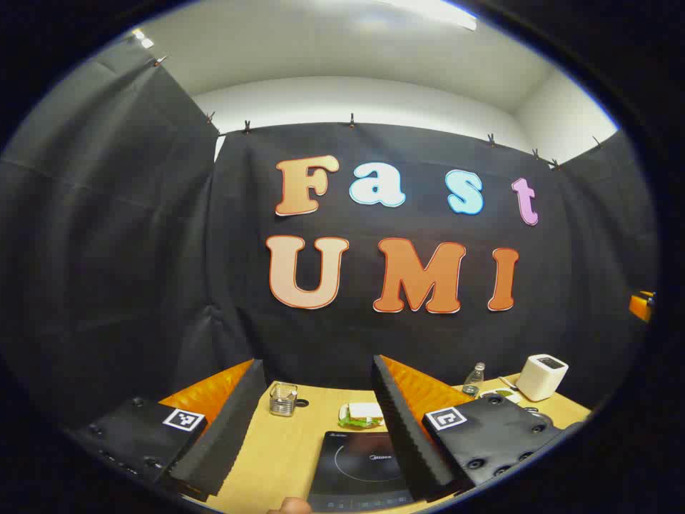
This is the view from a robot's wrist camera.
### From the camera's point of view, which is nearer: the spot at x=422, y=345 or the spot at x=468, y=387?
The spot at x=468, y=387.

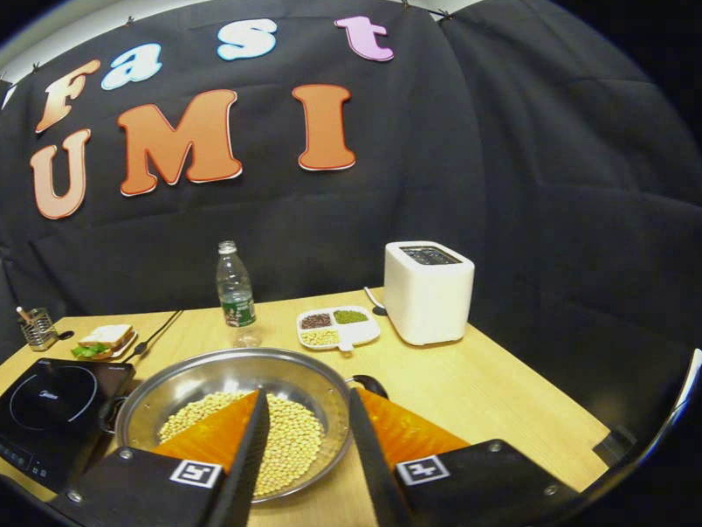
### From the camera's point of view, which is nearer: the table at pixel x=495, y=404 or the pot at pixel x=292, y=439?
The pot.

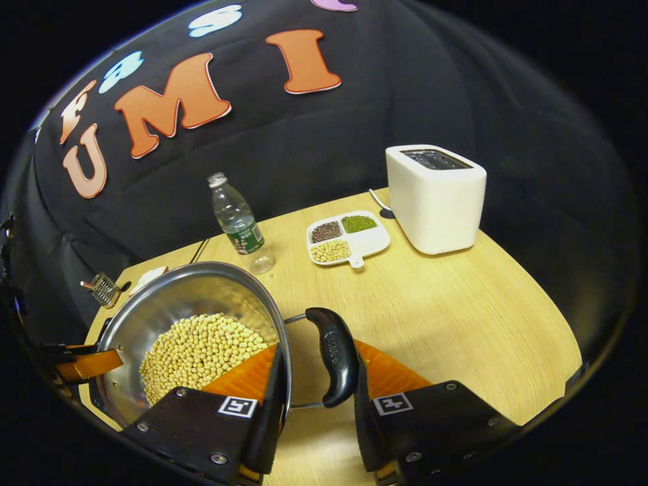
### From the camera's point of view, which is nearer: the wooden bench at pixel x=452, y=316 or the spot at x=264, y=212?
The wooden bench at pixel x=452, y=316.

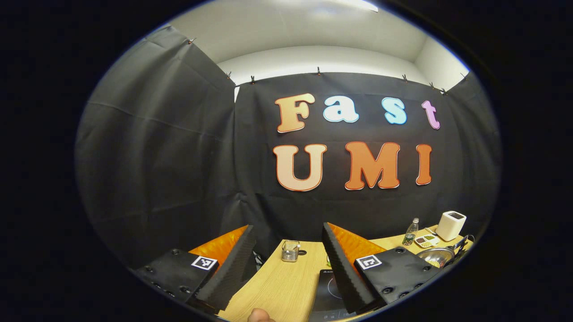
### From the camera's point of view, which is nearer: the spot at x=205, y=155 or the spot at x=313, y=200?
The spot at x=205, y=155.

